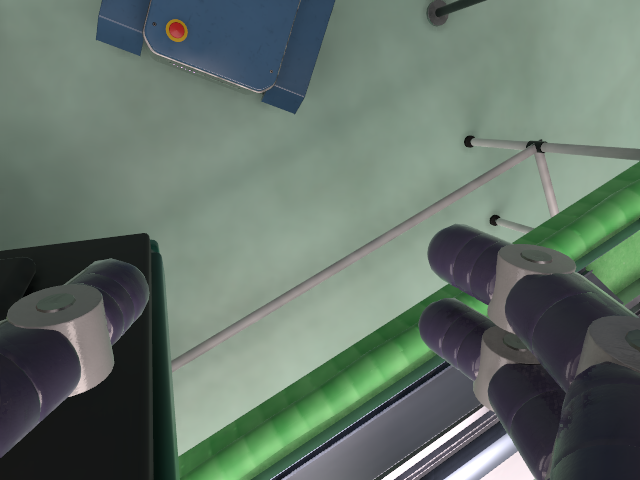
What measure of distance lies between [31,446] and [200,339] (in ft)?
4.593

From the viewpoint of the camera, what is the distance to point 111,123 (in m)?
1.276

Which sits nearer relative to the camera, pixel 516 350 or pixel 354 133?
pixel 516 350

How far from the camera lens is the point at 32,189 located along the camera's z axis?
1.253 metres

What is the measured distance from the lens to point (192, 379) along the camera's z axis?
1.547 m

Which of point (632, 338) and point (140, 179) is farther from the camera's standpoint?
point (140, 179)

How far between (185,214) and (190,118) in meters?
0.288

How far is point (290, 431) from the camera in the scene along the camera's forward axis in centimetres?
71.1

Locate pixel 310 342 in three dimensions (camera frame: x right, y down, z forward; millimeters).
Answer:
(-35, 375, 1663)

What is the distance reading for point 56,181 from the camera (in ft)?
4.158

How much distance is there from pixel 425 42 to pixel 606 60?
2.680 feet

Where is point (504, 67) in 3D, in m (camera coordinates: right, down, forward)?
(0.667, -0.623, 1.644)

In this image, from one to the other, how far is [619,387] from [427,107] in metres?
1.630

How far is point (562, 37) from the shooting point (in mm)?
1693

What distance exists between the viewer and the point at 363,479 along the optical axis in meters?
0.697

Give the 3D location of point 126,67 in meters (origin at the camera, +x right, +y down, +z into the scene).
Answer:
(-0.534, -0.476, 1.255)

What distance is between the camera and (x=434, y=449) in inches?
30.44

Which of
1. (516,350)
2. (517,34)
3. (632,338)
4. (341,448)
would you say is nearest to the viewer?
(632,338)

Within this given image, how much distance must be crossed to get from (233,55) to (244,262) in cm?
66.4

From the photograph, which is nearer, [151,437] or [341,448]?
[151,437]

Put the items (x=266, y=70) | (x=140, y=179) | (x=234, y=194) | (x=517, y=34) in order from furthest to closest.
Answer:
(x=517, y=34)
(x=234, y=194)
(x=140, y=179)
(x=266, y=70)

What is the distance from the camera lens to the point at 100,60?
123.0cm

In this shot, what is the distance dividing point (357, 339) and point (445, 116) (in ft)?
2.879
